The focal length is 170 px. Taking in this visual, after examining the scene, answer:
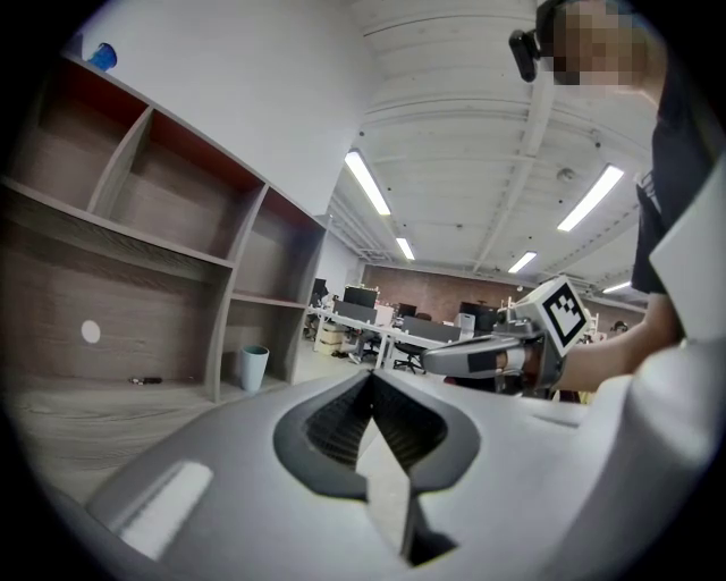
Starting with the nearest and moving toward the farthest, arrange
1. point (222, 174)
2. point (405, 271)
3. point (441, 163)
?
point (222, 174) → point (441, 163) → point (405, 271)

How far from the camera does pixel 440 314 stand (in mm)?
4571

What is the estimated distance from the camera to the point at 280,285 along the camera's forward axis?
0.577 meters

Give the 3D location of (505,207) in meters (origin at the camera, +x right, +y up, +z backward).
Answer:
(1.897, 1.129, -1.816)

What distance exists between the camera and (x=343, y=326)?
3.227 m

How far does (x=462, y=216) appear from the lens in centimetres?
261.8

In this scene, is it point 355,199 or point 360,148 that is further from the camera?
point 355,199

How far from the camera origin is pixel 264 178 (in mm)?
329

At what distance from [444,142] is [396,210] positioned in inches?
63.90

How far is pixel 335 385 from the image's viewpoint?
8.0 centimetres

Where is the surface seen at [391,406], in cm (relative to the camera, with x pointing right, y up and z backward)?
(1.4, -6.2, -8.0)

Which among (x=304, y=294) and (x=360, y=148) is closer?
(x=304, y=294)

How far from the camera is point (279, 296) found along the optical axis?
1.892ft

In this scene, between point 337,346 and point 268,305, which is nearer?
point 268,305

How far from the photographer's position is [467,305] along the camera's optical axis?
422.8cm

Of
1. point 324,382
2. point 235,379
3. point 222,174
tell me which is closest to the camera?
point 324,382

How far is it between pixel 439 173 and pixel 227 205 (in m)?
2.412

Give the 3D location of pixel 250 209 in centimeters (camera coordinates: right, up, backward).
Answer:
(-27.2, 19.0, -33.7)

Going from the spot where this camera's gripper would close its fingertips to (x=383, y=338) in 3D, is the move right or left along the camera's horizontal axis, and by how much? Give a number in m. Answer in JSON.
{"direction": "right", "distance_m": 0.261}

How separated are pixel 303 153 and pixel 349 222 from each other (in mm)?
3182

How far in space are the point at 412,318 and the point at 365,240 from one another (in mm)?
2604

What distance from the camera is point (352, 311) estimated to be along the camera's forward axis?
2723 mm

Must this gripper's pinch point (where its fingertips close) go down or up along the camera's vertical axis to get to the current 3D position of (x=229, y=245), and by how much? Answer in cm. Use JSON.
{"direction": "up", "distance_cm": 16.2}

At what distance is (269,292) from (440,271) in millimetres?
4792

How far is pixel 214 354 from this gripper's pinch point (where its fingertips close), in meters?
0.407

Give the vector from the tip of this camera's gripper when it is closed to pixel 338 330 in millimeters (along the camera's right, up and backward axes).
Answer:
(-498, -687, -2918)

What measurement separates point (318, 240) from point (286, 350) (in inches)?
15.66
